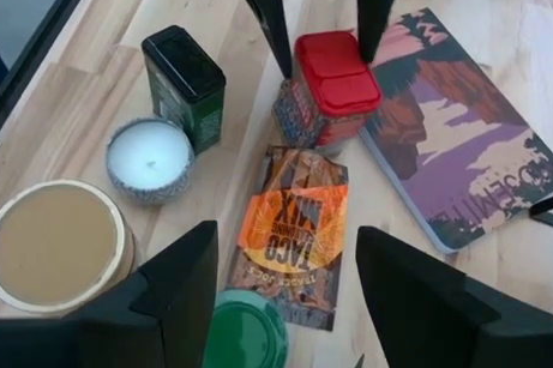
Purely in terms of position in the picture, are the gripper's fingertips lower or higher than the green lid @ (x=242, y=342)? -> Higher.
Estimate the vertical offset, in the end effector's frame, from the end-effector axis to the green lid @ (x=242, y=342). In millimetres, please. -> Down by 68mm.
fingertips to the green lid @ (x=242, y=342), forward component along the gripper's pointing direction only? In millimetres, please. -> Roughly 32mm.
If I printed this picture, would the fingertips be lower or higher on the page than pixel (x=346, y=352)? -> Higher.
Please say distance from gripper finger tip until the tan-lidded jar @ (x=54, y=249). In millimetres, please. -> Roughly 114mm.
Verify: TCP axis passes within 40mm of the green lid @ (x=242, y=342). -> No.
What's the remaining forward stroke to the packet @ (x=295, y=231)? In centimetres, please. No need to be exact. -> Roughly 16cm.
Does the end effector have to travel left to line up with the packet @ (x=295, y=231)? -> No.
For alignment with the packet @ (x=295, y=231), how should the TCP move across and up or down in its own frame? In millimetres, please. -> Right by 20mm, down by 85mm.
